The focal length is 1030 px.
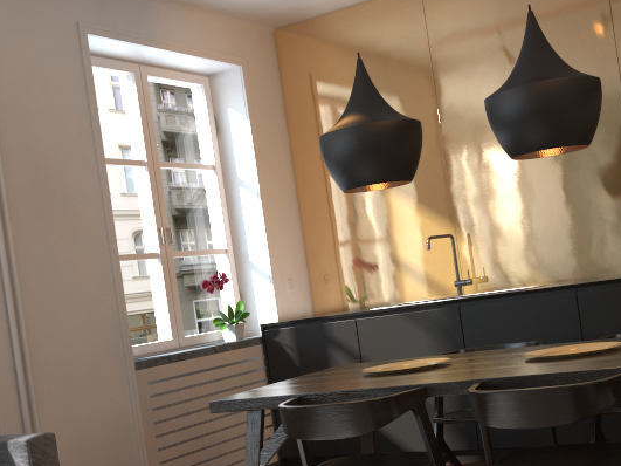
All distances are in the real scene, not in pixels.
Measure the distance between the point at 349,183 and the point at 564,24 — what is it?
252 centimetres

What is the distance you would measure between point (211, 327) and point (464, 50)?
47.0m

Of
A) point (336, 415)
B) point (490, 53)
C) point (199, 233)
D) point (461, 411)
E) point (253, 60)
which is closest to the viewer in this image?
point (336, 415)

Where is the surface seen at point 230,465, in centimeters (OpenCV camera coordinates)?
(-45, 132, 581)

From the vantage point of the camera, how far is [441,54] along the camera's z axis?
6.36 m

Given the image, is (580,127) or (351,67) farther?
(351,67)

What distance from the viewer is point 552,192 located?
604 centimetres

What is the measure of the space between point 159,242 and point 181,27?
4.09ft

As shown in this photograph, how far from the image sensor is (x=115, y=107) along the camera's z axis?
5169cm

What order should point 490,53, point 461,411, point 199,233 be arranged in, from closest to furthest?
1. point 461,411
2. point 490,53
3. point 199,233

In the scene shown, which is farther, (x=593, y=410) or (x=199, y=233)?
(x=199, y=233)

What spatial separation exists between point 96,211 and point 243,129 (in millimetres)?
1621

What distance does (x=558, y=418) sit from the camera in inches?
117

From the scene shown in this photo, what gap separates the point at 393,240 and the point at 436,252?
298 mm

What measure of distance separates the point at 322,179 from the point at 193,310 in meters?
45.8

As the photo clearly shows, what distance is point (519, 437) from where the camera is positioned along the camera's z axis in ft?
17.8

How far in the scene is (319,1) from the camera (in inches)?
254

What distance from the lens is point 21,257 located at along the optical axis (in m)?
4.63

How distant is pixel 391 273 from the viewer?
21.5 feet

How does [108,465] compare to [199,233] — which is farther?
[199,233]

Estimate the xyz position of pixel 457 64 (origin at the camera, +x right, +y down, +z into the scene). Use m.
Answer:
(0.88, -1.00, 6.32)

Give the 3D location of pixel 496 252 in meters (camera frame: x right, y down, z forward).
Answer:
(1.10, 0.12, 6.21)

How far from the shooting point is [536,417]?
2986 millimetres
